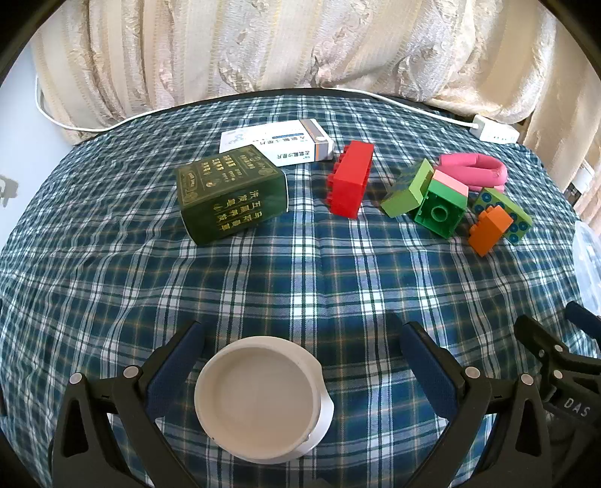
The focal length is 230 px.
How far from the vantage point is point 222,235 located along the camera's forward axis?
0.139 meters

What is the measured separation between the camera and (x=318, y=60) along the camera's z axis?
302 millimetres

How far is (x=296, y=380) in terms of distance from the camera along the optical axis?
8.1cm

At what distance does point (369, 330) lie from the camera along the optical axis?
11.3 cm

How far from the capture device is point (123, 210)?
0.169 meters

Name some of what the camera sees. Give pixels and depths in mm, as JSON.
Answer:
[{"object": "pink flexible tube", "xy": [475, 169], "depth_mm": 141}, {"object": "white round lid", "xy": [259, 400], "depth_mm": 78}, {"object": "red brick", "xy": [351, 184], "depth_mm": 138}, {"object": "orange brick", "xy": [488, 229], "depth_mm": 128}, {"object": "white medicine box", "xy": [278, 143], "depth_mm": 185}, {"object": "dark green box", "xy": [229, 193], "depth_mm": 122}]

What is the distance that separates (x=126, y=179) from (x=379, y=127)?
0.322 metres

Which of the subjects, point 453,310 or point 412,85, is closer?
point 453,310

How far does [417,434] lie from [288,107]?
38.6 centimetres

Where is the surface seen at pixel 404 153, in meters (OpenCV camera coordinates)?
(0.116, -0.113, 0.223)

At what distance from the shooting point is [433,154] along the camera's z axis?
0.230 m

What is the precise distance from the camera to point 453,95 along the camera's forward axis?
304 millimetres

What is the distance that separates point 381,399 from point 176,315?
0.117m

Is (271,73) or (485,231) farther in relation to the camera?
(271,73)

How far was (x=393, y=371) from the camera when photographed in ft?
0.328

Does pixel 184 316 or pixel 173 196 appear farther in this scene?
pixel 173 196

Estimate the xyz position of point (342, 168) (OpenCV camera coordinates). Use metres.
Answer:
(0.027, -0.058, 0.146)

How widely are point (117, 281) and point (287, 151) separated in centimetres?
17.0
